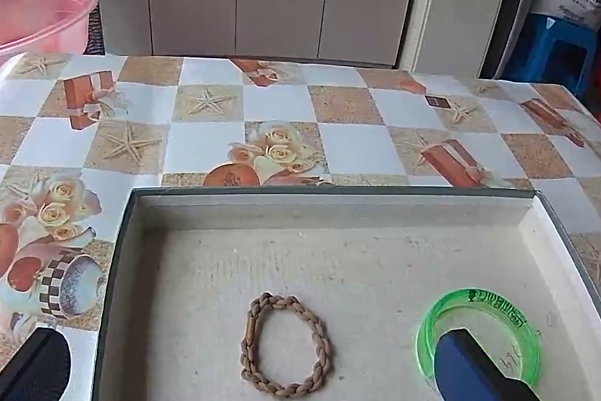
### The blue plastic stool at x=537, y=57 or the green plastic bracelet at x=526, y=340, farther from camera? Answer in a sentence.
Between the blue plastic stool at x=537, y=57 and the green plastic bracelet at x=526, y=340, the more distant from the lens is the blue plastic stool.

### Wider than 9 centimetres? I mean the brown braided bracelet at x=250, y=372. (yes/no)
No

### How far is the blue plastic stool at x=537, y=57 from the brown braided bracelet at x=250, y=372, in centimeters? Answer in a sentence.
Measured point to point, the blue plastic stool at x=537, y=57 and the brown braided bracelet at x=250, y=372 are 163.9 centimetres apart.

